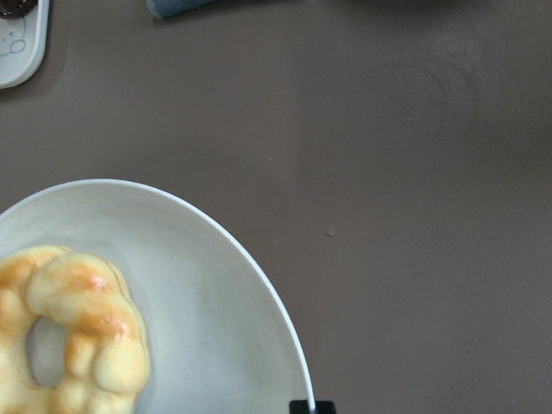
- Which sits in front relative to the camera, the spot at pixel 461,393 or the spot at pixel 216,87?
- the spot at pixel 461,393
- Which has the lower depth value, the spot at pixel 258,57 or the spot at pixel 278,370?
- the spot at pixel 278,370
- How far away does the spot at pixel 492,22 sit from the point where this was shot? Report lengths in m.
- about 0.226 m
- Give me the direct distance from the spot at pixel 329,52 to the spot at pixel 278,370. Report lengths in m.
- about 0.191 m
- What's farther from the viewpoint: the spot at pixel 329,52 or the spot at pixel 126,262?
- the spot at pixel 329,52
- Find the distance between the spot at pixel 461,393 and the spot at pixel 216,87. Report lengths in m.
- about 0.237 m
